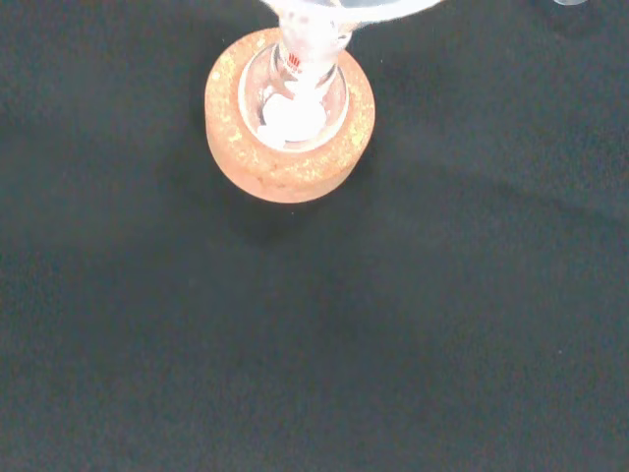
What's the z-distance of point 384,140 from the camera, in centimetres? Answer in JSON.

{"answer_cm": 31}

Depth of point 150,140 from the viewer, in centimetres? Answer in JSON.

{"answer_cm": 29}

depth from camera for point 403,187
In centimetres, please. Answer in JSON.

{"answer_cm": 31}

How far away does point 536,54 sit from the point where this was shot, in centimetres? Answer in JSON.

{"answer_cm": 34}

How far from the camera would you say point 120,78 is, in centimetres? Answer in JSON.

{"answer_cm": 29}

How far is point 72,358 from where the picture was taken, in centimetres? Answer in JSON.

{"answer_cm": 26}

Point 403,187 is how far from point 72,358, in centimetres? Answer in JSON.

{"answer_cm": 17}

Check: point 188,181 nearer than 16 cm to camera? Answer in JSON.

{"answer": false}

